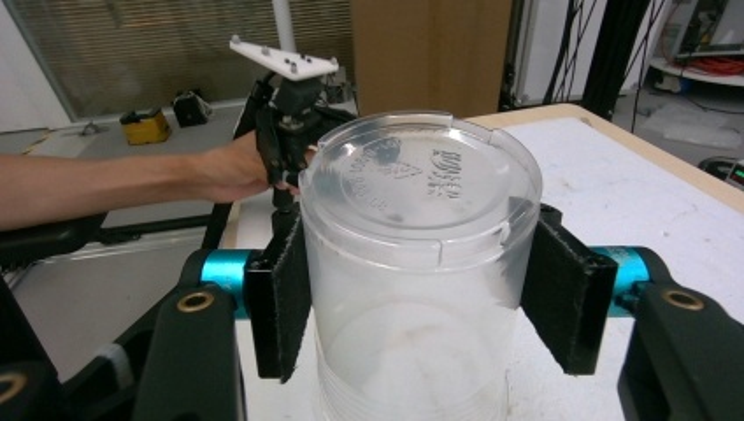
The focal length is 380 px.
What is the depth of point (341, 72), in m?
2.23
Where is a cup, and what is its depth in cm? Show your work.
Position in the image: (422, 183)
Edges: (309, 266), (525, 266)
Span in the image = 525 - 309 = 216 px
True span: about 4.8 cm
Depth = focal length * true span / span in the image = 380 * 4.8 / 216 = 8.4 cm
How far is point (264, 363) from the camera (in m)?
0.08
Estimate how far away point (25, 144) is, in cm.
190.7
